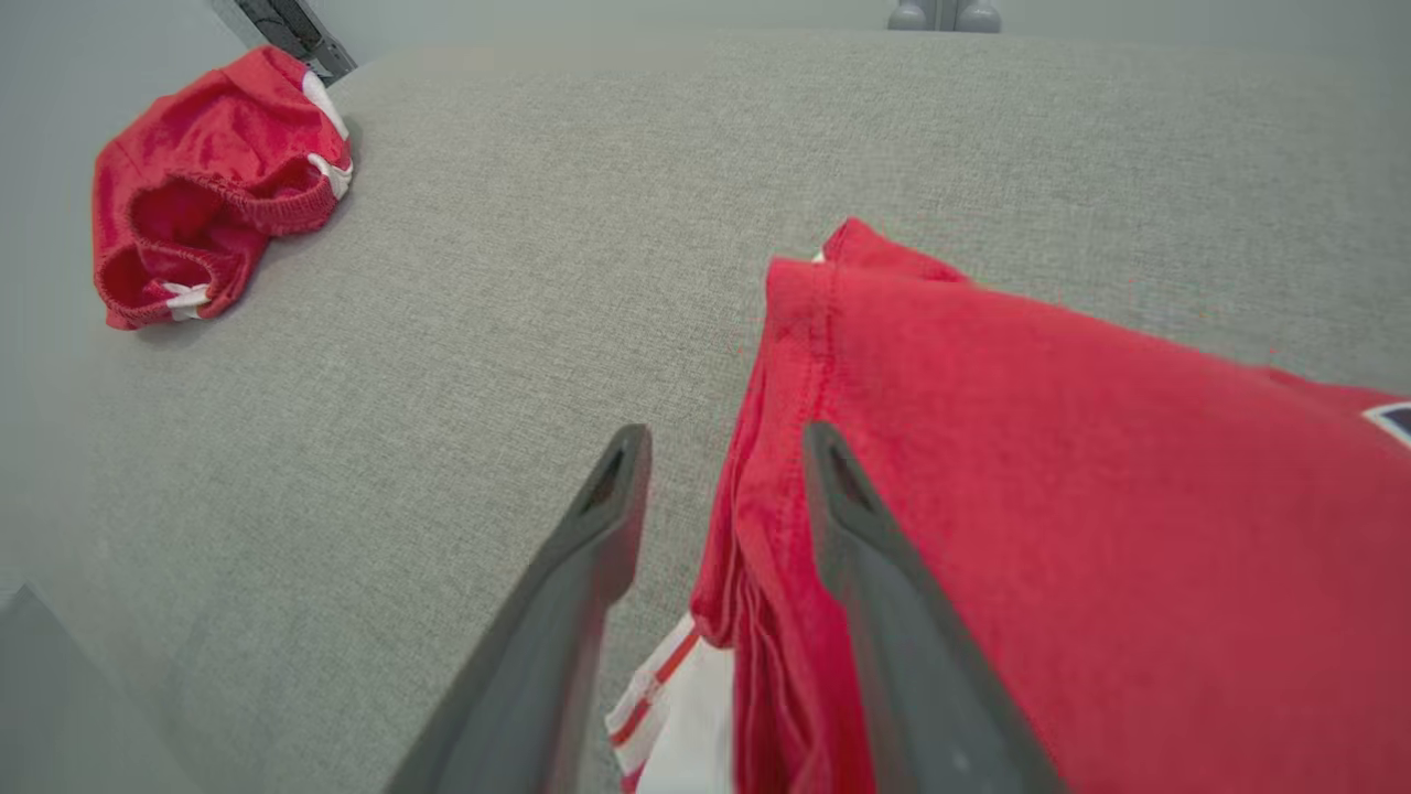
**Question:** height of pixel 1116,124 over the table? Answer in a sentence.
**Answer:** Measured up from the table, pixel 1116,124 is at 0.0 inches.

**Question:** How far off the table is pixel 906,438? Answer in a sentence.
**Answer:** Relative to the table, the height of pixel 906,438 is 1.5 inches.

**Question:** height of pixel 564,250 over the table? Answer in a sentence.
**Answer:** Pixel 564,250 is 0.0 inches above the table.

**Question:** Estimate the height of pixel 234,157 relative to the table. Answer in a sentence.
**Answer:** Relative to the table, the height of pixel 234,157 is 1.2 inches.

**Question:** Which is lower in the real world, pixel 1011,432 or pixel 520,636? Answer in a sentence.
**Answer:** Of pixel 1011,432 and pixel 520,636, pixel 1011,432 is lower.

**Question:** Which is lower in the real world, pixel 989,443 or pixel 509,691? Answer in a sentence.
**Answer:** The one that's lower is pixel 989,443.

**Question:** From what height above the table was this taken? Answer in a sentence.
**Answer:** The lens's height over the table is 6.6 inches.

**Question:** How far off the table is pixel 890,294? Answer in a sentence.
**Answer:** Measured up from the table, pixel 890,294 is at 2.0 inches.

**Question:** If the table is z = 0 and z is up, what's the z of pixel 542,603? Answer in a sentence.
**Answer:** Pixel 542,603 is 3.9 inches above the table.

